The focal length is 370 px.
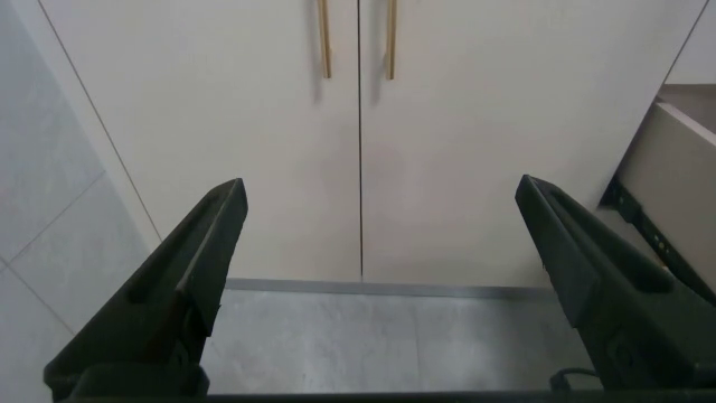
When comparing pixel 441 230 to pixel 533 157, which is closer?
pixel 533 157

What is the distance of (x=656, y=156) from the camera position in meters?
0.485

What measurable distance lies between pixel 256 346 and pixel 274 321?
2.51 inches

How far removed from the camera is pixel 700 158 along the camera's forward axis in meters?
0.419

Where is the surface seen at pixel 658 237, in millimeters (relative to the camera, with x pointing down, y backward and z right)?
(43, -477, 395)

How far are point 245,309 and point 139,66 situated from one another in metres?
0.556

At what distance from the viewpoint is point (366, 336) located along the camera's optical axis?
2.597ft

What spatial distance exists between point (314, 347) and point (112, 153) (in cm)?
51.8

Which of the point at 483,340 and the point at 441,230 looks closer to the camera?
the point at 441,230

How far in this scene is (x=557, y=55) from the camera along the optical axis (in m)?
0.439

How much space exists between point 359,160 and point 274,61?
181 mm

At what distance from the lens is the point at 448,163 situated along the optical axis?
0.549m

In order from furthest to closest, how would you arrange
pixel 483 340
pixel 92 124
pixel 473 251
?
1. pixel 483 340
2. pixel 473 251
3. pixel 92 124

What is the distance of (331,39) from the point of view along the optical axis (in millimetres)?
439

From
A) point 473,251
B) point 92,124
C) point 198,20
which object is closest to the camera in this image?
point 198,20

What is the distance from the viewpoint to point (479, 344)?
2.530ft

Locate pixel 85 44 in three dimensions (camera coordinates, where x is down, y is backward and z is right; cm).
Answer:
(-19.9, -45.8, -33.3)

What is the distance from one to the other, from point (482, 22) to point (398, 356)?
0.621 meters

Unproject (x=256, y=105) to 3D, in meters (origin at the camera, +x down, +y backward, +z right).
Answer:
(-0.134, -0.502, -0.133)

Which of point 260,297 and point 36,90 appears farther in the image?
point 260,297

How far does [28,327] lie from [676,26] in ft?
2.843

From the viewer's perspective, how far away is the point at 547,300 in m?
0.834

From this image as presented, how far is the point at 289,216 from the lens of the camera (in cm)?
63.7
